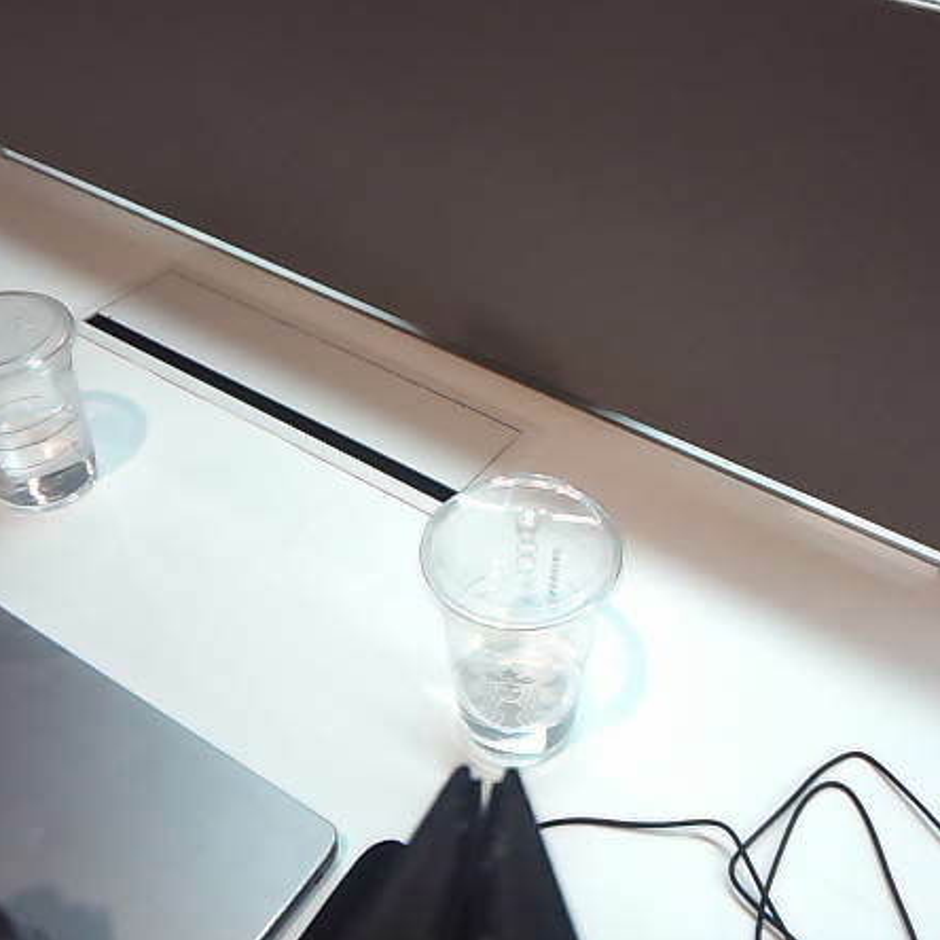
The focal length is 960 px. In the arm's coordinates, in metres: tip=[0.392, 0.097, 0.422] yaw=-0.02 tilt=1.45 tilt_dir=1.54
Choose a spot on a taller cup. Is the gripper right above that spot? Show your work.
Taller cup: pixel (521, 617)
Where the gripper would land: below the picture
Gap right in the picture: about -0.002 m
Gap up in the picture: about 0.231 m
Picture right, in the arm's axes = (cos(yaw), sin(yaw)) = (cos(-0.02), sin(-0.02)) = (1.000, -0.020)
Picture up, in the arm's axes = (-sin(yaw), cos(yaw)) = (0.020, 1.000)
Move = gap right * picture right + gap up * picture up = -0.002 * (1.000, -0.020) + 0.231 * (0.020, 1.000) = (0.003, 0.231) m
Goal = tip + move = (0.392, 0.097) + (0.003, 0.231) = (0.395, 0.328) m
Length of the move = sqrt(0.003^2 + 0.231^2) = 0.231 m
Lined up (within 0.02 m)? 0.231 >= 0.02, so no
